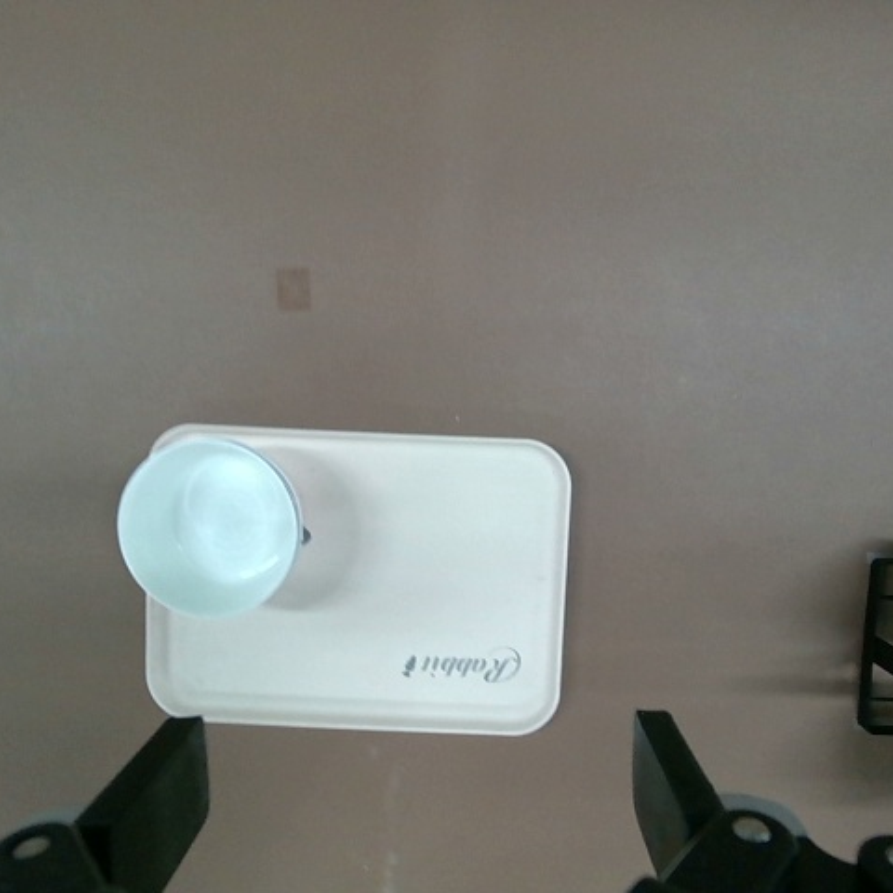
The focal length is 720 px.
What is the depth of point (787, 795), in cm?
54.8
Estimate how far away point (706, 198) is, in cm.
51.3
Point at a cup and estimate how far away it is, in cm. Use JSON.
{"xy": [209, 516], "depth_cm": 51.8}
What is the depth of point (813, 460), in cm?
52.8
